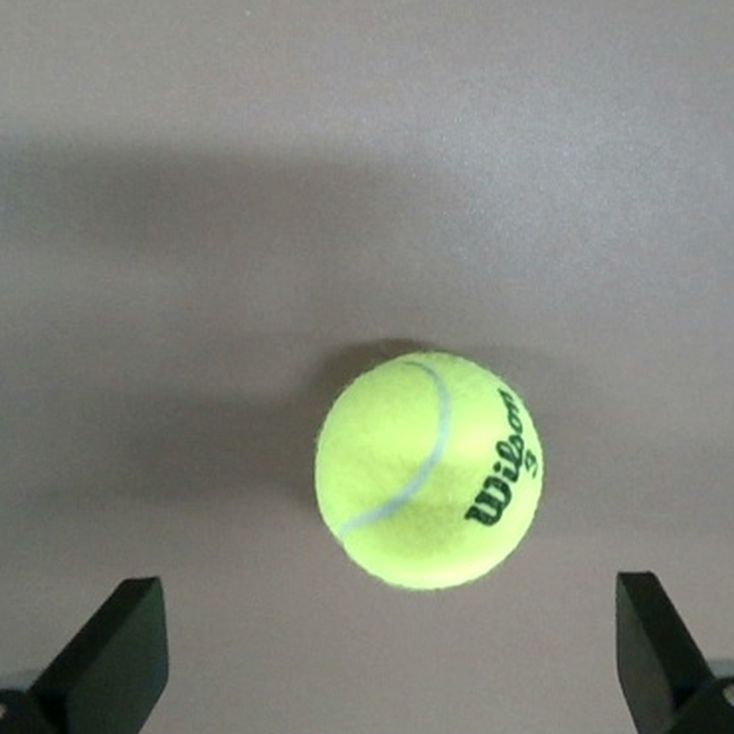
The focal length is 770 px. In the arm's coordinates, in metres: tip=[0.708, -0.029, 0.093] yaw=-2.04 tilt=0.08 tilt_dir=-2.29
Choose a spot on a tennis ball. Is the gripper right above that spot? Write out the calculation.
Tennis ball: at (430, 454)
Going straight down, the gripper lands at: (388, 510)
Gap right in the image: about 0.012 m
Gap up in the image: about 0.015 m
Image right, in the arm's axes = (cos(yaw), sin(yaw)) = (cos(-2.04), sin(-2.04)) = (-0.452, -0.892)
Image up, in the arm's axes = (-sin(yaw), cos(yaw)) = (0.892, -0.452)
Move = gap right * image right + gap up * image up = 0.012 * (-0.452, -0.892) + 0.015 * (0.892, -0.452) = (0.008, -0.017) m
Goal = tip + move = (0.708, -0.029) + (0.008, -0.017) = (0.716, -0.046) m
Length of the move = sqrt(0.008^2 + (-0.017)^2) = 0.019 m
Lined up (within 0.02 m)? 0.019 < 0.02, so yes
